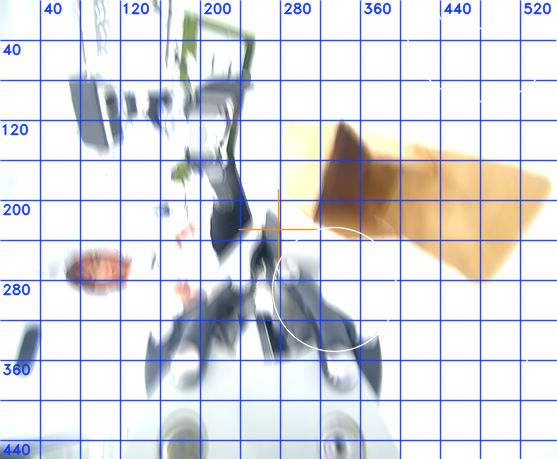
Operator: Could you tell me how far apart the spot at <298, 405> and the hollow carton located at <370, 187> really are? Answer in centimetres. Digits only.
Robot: 20.3
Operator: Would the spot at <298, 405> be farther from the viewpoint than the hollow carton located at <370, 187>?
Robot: no
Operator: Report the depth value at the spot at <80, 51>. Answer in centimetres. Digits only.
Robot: 441.0
